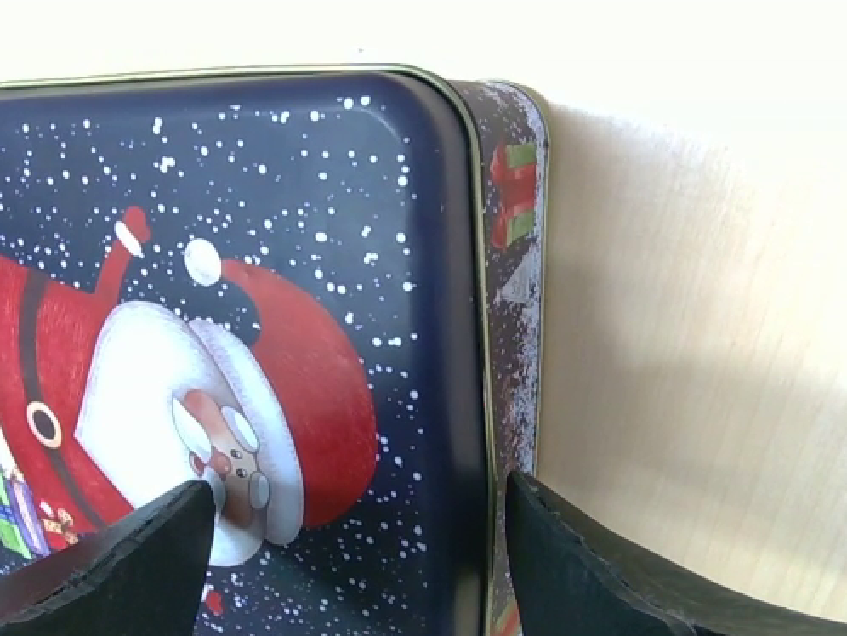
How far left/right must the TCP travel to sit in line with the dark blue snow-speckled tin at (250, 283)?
Best guess: 1.8 centimetres left.
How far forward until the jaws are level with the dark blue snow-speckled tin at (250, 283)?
I'd say 1.4 centimetres.
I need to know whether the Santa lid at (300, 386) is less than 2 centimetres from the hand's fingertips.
no
